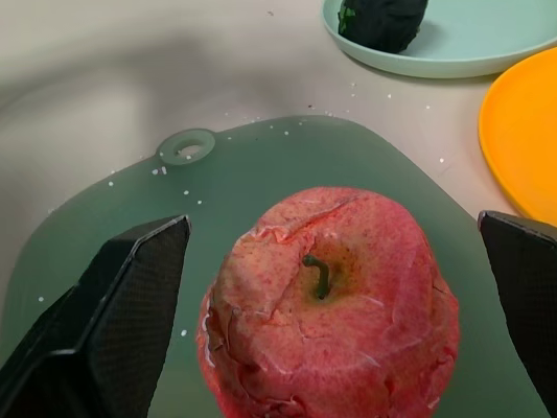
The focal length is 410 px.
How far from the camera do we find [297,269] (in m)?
0.10

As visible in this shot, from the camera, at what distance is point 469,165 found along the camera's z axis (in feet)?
0.69

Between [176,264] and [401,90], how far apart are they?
0.729 ft

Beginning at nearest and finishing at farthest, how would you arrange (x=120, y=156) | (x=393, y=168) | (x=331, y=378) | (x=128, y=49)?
(x=331, y=378) → (x=393, y=168) → (x=120, y=156) → (x=128, y=49)

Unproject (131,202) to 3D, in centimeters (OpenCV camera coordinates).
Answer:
(-7.9, -0.4, 22.5)

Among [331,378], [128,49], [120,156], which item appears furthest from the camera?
[128,49]

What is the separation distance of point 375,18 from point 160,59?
0.18m

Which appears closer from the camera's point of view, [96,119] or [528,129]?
[528,129]

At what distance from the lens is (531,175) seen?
0.19 metres

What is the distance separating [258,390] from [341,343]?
20mm

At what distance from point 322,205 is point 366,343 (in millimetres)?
38

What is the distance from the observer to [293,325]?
9.2 cm

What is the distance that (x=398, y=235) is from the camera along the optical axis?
0.10m

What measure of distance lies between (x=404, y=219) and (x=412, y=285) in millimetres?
18

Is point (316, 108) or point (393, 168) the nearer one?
point (393, 168)

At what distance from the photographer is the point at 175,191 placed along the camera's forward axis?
0.23m

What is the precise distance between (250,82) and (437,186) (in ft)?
0.53

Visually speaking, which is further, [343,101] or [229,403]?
[343,101]

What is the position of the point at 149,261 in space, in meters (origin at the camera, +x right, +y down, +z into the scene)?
(-0.023, 0.010, 0.077)

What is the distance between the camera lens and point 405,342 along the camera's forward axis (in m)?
0.09

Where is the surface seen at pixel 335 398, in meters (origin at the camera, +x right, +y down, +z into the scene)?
(0.012, 0.039, 0.084)

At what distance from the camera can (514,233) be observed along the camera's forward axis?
82mm

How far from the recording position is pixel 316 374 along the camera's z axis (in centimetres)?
8.4
